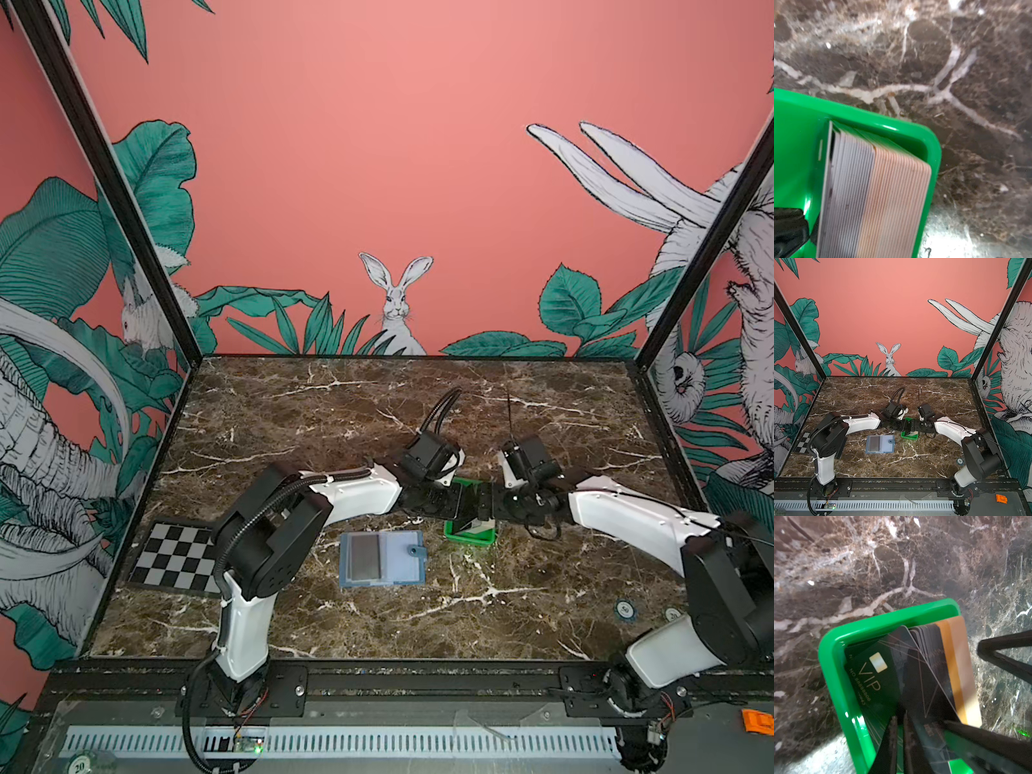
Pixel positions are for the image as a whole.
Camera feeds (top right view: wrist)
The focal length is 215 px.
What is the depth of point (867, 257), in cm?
9.5
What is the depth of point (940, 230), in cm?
12.9
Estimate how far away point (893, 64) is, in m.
0.127
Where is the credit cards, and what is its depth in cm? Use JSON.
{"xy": [874, 215], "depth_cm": 9.3}
